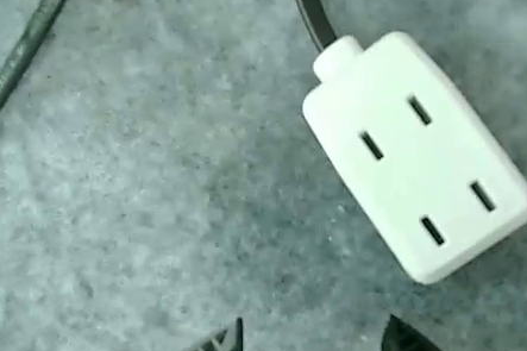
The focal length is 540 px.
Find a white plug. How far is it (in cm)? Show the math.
Pixel: (435, 181)
Edges: (337, 40), (483, 250)
Size in the image = √((483 - 337)² + (250 - 40)²) = 256 px
Actual size ≈ 5.7 cm
Depth = focal length · actual size / size in the image = 540 · 5.7 / 256 = 12.0 cm
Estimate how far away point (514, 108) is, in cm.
12.7
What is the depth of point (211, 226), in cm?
14.3
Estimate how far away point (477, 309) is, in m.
0.134
